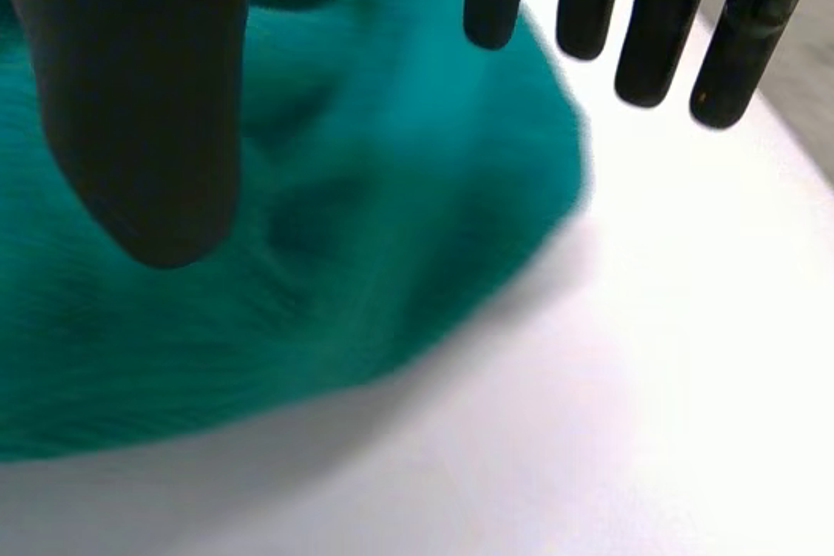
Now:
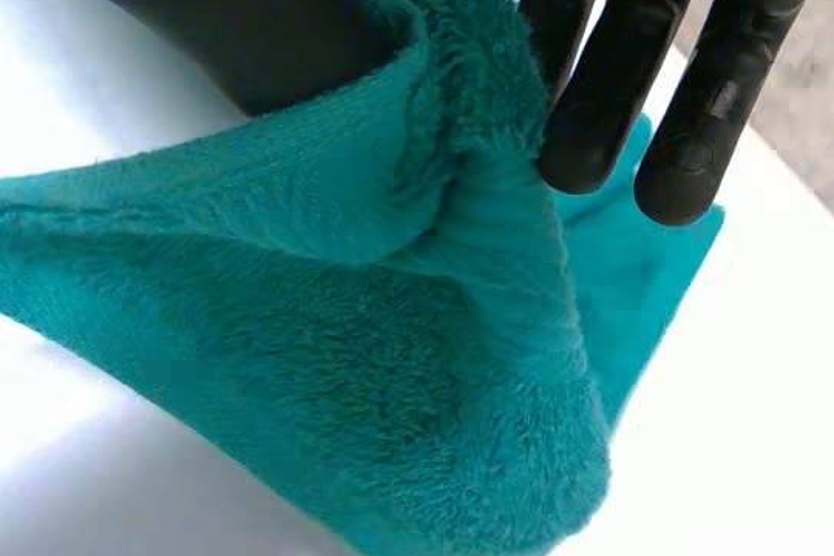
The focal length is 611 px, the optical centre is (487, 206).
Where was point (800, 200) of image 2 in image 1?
[810, 176]
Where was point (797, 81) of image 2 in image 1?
[818, 61]
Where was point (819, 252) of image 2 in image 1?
[823, 225]
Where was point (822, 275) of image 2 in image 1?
[824, 246]
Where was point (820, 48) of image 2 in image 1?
out of view
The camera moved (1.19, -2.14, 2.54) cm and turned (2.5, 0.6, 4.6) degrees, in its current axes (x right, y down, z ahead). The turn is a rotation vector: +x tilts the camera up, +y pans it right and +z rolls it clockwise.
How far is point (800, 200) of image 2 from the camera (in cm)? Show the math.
In image 1: (810, 176)
Lens distortion: small
With the camera's turn undone = (810, 176) rotated by (-2.5, -0.6, -4.6) degrees = (799, 177)
Shift in y = 177 - 200 = -23 px
Pixels from centre = 177 - 206 = -29 px
Depth = (focal length · move down - pixels from centre · move ahead) / shift = (611 · (-2.14) - (-29) · 2.54) / (-23) = (-1307.54 - (-73.66)) / (-23) = -1233.88 / (-23) = 53.6 cm
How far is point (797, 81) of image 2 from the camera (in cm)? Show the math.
In image 1: (818, 61)
Lens distortion: small
With the camera's turn undone = (818, 61) rotated by (-2.5, -0.6, -4.6) degrees = (795, 64)
Shift in y = 64 - 81 = -17 px
Pixels from centre = 64 - 206 = -142 px
Depth = (focal length · move down - pixels from centre · move ahead) / shift = (611 · (-2.14) - (-142) · 2.54) / (-17) = (-1307.54 - (-360.68)) / (-17) = -946.86 / (-17) = 55.7 cm
